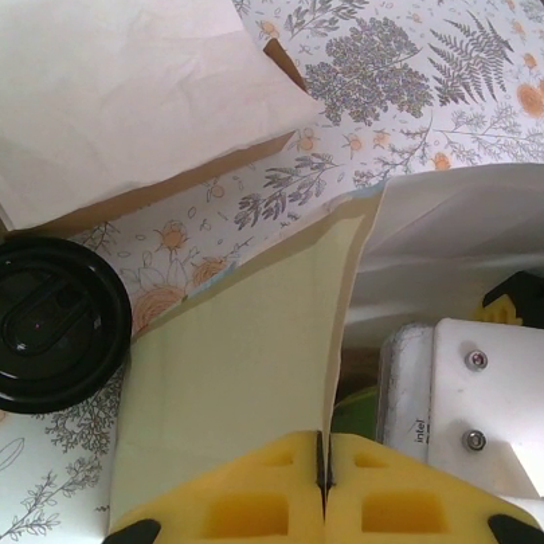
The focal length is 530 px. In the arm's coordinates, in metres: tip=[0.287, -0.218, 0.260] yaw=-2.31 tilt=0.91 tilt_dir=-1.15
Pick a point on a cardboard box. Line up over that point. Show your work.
Cardboard box: pixel (83, 219)
Spot straight below the gripper: (130, 462)
Offset right in the image ~ -0.044 m
Offset up in the image ~ 0.130 m
Image right, in the arm's axes = (cos(yaw), sin(yaw)) = (cos(-2.31), sin(-2.31)) = (-0.674, -0.739)
Image up, in the arm's axes = (-sin(yaw), cos(yaw)) = (0.739, -0.674)
Move = offset right * image right + offset up * image up = -0.044 * (-0.674, -0.739) + 0.130 * (0.739, -0.674) = (0.126, -0.055) m
Goal = tip + move = (0.287, -0.218) + (0.126, -0.055) = (0.413, -0.273) m
Length of the move = sqrt(0.126**2 + (-0.055)**2) = 0.137 m
Lined up to begin with (within 0.02 m)? 0.137 >= 0.02, so no
